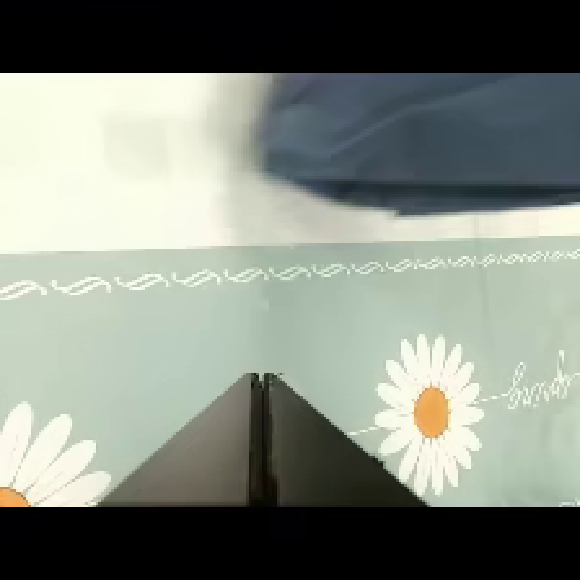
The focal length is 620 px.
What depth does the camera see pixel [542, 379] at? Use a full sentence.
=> Pixel [542, 379] sits 560 mm from the camera.
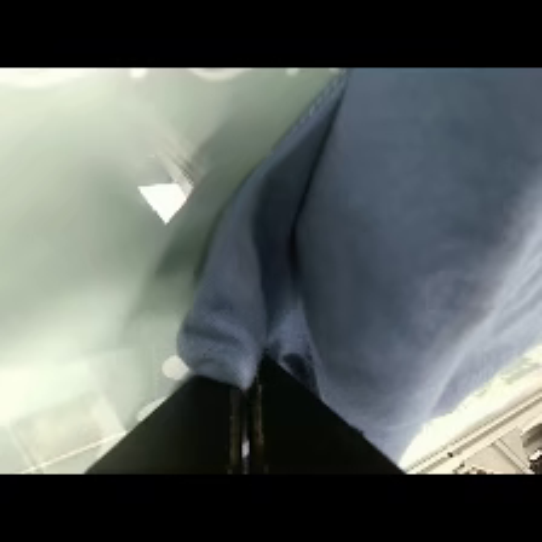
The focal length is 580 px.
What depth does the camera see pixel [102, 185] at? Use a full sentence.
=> Pixel [102, 185] sits 120 mm from the camera.
